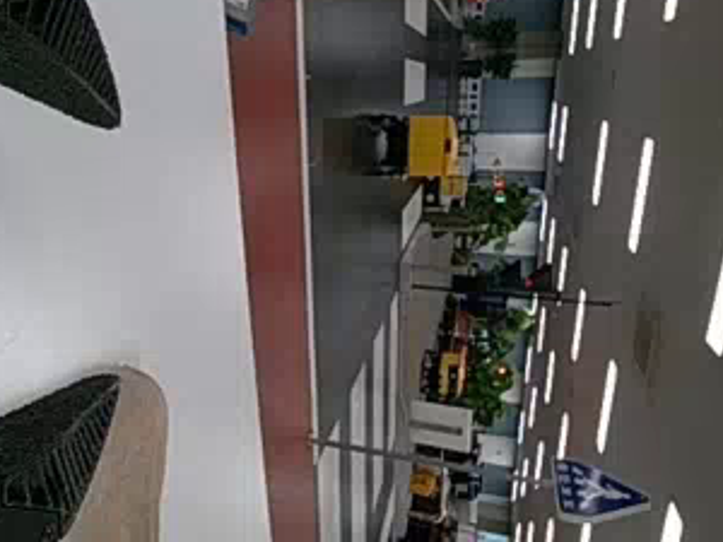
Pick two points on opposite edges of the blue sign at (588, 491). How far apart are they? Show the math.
True size ≈ 44.4 cm
Edge pixels: (555, 491), (637, 491)
Apparent size = 637 - 555 = 82 px
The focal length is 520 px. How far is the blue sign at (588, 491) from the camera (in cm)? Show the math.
Distance = focal length * true size / apparent size = 520 * 44.4 / 82 = 281.6 cm
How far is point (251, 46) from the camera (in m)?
2.502
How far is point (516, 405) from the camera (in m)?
13.470
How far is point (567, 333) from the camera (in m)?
9.373
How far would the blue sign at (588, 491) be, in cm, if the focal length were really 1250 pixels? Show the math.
Distance = focal length * true size / apparent size = 1250 * 44.4 / 82 = 676.8 cm
